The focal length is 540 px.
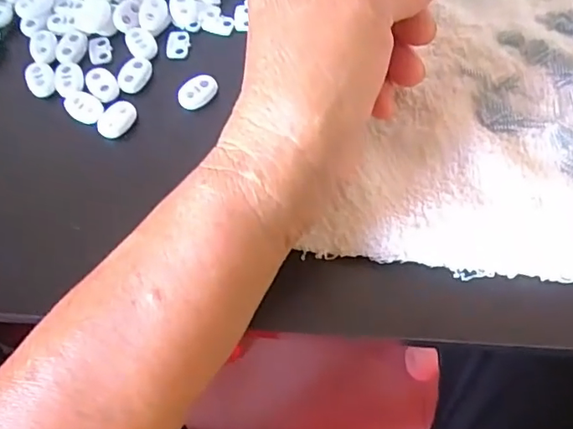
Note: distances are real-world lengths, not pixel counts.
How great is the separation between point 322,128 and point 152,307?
3.39 inches

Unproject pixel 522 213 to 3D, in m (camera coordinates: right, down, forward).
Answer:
(0.104, -0.001, 0.238)

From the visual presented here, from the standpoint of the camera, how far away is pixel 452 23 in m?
0.292

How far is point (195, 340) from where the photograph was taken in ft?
0.629

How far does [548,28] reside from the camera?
28.8 centimetres

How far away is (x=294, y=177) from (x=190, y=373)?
3.21 inches

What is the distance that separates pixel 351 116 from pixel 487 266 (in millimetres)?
97

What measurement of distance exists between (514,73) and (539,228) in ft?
0.286

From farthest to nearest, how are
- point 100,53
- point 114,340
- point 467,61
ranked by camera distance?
point 100,53 > point 467,61 > point 114,340

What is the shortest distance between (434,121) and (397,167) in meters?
0.030

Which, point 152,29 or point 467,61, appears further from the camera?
point 152,29

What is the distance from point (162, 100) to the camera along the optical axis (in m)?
0.301

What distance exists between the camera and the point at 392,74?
25.3 centimetres

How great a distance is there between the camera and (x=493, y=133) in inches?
10.16

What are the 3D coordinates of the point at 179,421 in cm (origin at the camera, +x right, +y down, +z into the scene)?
(-4.4, 8.5, 21.9)

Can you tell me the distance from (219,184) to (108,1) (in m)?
0.190

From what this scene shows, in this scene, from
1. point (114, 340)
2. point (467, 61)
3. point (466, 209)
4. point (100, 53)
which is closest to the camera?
point (114, 340)

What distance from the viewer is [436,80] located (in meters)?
0.275

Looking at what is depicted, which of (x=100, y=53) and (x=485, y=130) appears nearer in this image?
(x=485, y=130)

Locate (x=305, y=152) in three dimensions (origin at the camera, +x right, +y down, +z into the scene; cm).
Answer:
(0.7, -2.2, 18.9)

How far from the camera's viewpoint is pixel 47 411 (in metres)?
0.184

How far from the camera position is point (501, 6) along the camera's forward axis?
0.298 meters

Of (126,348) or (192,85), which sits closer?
(126,348)
